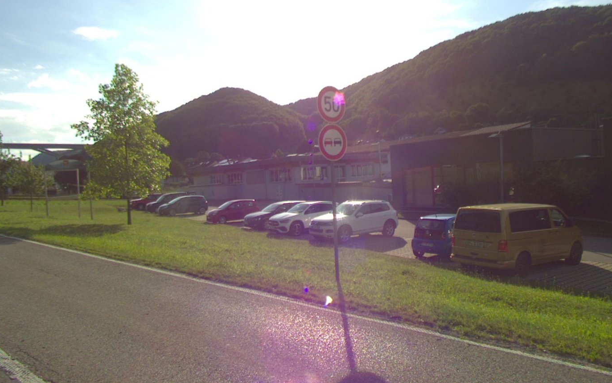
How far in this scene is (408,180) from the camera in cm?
3335

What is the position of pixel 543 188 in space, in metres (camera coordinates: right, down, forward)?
(12.00, -0.18, 22.50)

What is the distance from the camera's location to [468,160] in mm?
28431

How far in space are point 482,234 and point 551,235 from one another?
8.17 ft

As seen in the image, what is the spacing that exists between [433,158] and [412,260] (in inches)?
695

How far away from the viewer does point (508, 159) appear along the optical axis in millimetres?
26220

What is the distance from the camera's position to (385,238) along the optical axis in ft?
69.2

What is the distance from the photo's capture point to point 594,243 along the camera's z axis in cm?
1778

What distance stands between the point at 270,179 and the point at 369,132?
47.2m

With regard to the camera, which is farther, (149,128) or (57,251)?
(149,128)

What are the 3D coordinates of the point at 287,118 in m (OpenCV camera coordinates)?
(-0.30, -1.15, 7.14)

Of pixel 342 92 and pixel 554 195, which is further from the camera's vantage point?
pixel 554 195

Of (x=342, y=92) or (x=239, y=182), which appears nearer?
(x=342, y=92)

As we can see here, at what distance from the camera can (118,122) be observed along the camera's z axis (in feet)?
68.6

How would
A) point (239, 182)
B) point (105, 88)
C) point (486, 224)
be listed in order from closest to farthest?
point (486, 224) < point (105, 88) < point (239, 182)

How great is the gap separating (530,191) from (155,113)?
19951 millimetres

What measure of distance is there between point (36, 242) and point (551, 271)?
14.6 m

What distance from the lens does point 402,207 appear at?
33.0 metres

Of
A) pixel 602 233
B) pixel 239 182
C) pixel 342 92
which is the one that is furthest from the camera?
pixel 239 182

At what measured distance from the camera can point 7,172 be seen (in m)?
43.8

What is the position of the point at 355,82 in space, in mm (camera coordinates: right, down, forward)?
(809, -1716, 7165)

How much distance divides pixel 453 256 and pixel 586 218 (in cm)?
1411

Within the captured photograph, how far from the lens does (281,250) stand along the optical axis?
41.2 feet
